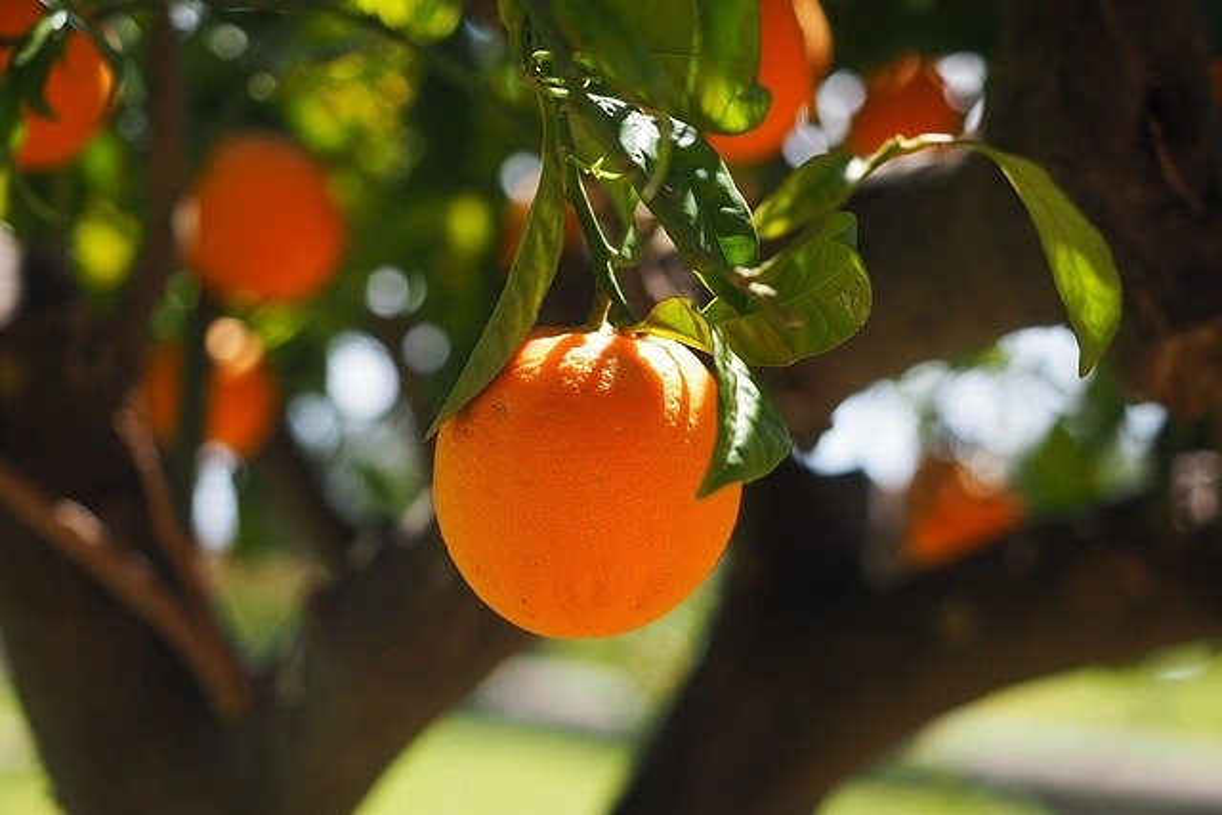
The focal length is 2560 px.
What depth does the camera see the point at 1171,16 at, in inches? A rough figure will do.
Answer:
31 inches.
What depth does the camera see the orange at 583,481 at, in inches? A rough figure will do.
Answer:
25 inches.
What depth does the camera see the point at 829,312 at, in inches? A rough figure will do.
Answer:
24 inches.
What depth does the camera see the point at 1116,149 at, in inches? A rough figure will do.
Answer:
31 inches.
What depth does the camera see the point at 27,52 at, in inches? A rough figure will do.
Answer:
29 inches.
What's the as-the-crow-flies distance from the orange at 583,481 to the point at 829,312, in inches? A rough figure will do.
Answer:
roughly 3 inches
